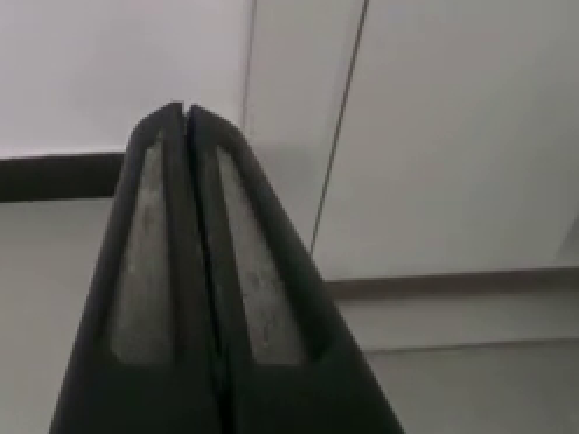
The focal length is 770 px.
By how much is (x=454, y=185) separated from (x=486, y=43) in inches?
5.18

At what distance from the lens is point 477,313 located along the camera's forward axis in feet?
2.738

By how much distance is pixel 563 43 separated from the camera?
560 millimetres

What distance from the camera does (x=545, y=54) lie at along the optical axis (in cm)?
56.4

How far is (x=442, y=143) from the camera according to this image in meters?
0.601

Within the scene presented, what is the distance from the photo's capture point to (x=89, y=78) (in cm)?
76.3

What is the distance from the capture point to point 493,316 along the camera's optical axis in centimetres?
83.7

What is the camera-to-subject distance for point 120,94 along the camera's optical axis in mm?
788

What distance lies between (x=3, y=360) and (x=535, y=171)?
0.496 meters

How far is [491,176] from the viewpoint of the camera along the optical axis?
640 millimetres

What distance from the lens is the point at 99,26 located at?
72.6 cm

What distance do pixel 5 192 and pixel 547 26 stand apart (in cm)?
57.0

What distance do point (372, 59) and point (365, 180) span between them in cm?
11.3

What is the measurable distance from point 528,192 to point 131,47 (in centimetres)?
38.6

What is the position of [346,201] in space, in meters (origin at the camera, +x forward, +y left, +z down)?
(0.623, -0.040, -0.012)

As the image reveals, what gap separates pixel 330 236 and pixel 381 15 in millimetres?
205

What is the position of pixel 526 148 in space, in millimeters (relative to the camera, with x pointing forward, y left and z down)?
(628, -173, -54)

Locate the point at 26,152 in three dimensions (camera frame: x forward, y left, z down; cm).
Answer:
(80.5, 28.9, -7.0)
